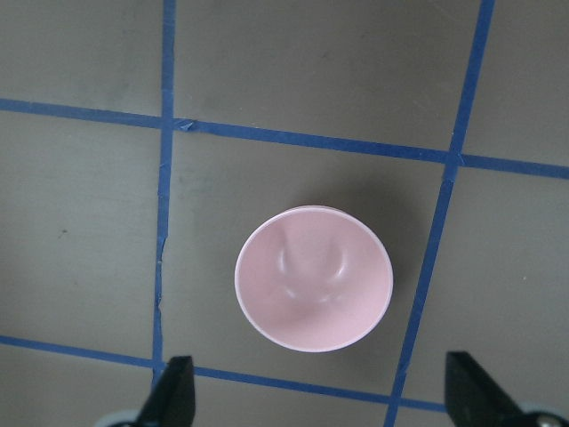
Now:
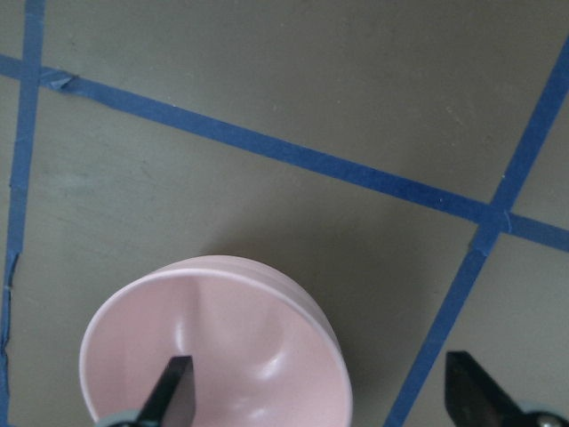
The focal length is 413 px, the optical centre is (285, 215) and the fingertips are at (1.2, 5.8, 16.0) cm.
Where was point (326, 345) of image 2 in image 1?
[374, 241]
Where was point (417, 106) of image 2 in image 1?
[397, 103]
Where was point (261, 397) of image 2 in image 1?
[336, 292]
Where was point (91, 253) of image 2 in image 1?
[213, 228]
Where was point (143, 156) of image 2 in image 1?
[241, 161]
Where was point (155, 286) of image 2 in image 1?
[267, 229]
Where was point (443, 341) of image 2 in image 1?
[439, 240]
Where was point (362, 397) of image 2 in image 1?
[396, 288]
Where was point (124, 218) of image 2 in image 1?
[233, 201]
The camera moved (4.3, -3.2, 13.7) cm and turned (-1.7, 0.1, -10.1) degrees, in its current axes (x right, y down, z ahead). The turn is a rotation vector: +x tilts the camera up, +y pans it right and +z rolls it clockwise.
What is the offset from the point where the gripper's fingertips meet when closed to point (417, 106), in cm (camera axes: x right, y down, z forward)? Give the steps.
In image 1: (397, 103)
Lens distortion: small
Corrected for the turn = (397, 103) rotated by (1.7, -0.1, 10.1) degrees = (416, 111)
Parallax in y = 111 - 106 = 5 px, too small to triangulate
Estimated depth ~ 18.2 cm
Right of the camera = (x - centre x) * depth / focal length = (417 - 285) * 18.2 / 413 = 5.8 cm
Down from the camera = (y - centre y) * depth / focal length = (106 - 215) * 18.2 / 413 = -4.8 cm
From the fingertips = (right, down, depth) - fingertips = (5.8, -4.8, 18.2) - (1.2, 5.8, 16.0) = (4.6, -10.6, 2.2) cm
If I closed now, would that point be between the fingertips? no
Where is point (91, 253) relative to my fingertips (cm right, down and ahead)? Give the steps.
In image 1: (213, 228)
Lens distortion: small
Corrected for the turn = (213, 228) rotated by (1.7, -0.1, 10.1) degrees = (212, 203)
Parallax in x = 212 - 91 = 121 px
Pixels from centre = 212 - 285 = -73 px
Depth = (focal length * move right - pixels from centre * move ahead) / parallax = (413 * 4.3 - (-73) * 13.7) / 121 = (1775.9 - (-1000.1)) / 121 = 2776 / 121 = 22.9 cm
Right of the camera = (x - centre x) * depth / focal length = (91 - 285) * 22.9 / 413 = -10.8 cm
Down from the camera = (y - centre y) * depth / focal length = (253 - 215) * 22.9 / 413 = 2.1 cm
From the fingertips = (right, down, depth) - fingertips = (-10.8, 2.1, 22.9) - (1.2, 5.8, 16.0) = (-12.0, -3.7, 6.9) cm
If I closed now, would that point be between the fingertips? no
